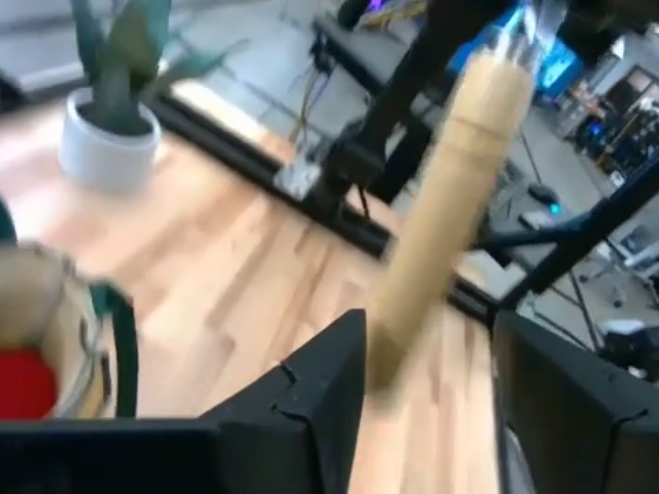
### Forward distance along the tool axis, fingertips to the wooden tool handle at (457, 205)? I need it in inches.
0.3 inches.

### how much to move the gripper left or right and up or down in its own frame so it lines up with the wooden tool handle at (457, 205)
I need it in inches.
0.2 inches right and 1.1 inches up.

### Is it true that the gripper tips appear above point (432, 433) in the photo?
Yes.

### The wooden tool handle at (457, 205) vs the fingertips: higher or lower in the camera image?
Higher.

